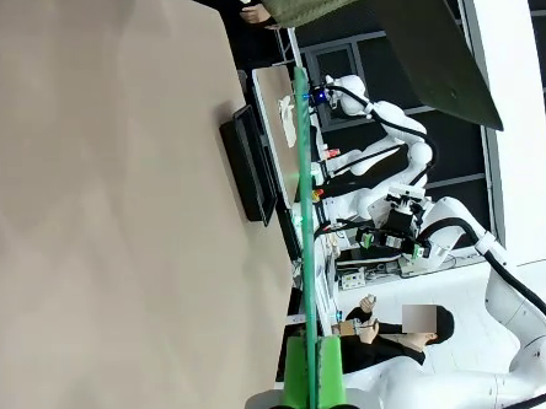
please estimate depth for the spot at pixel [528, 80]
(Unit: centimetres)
395.9 centimetres
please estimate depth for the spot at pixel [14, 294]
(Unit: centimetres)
21.2 centimetres
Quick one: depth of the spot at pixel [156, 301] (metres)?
0.373 metres
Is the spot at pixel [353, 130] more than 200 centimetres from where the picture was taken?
yes
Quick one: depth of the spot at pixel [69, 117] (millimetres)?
300 millimetres
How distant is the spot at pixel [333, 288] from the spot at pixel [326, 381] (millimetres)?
2588 millimetres
